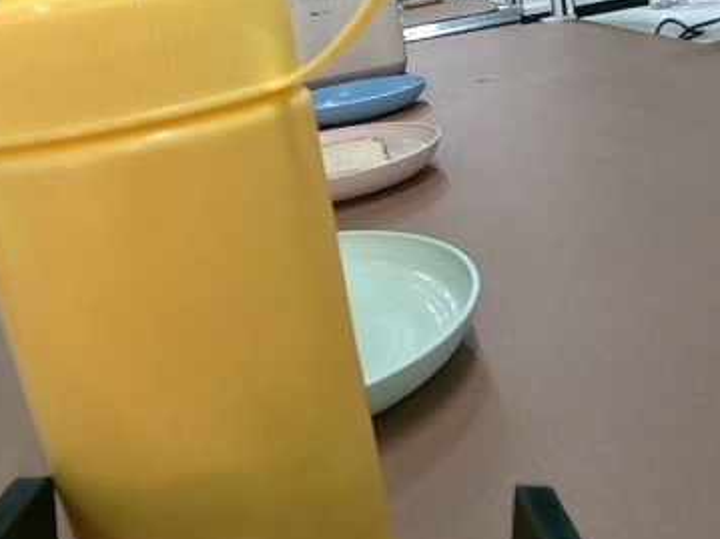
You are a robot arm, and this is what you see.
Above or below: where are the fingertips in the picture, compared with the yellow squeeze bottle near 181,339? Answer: below
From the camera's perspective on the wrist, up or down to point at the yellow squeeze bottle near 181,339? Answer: up
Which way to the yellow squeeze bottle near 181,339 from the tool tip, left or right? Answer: left
